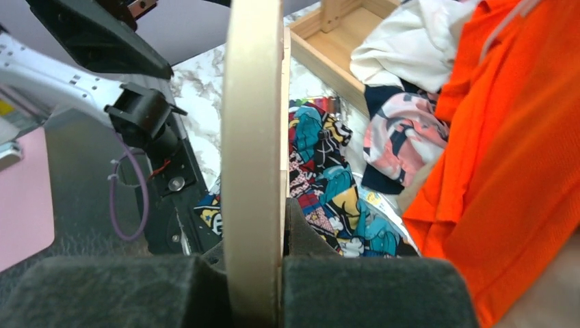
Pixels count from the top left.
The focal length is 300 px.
Please report the distance between the lens and the point at (438,44). Give it in cm. Number only.
Answer: 51.7
How far apart, point to point, are the point at (22,111) and the point at (458,219)? Give it in cm. Number only.
Answer: 88.3
Estimate the camera's range to the point at (303,194). Give it in cm. Number only.
Answer: 44.1
From where this photo was taken, how far away is the point at (565,225)? Give it in cm. Number only.
Answer: 22.3
What's the range from the camera to the point at (556,249)? Give it in cm. Number only.
Answer: 23.7
So which is further, the point at (210,228) or the point at (458,219)?
Answer: point at (210,228)
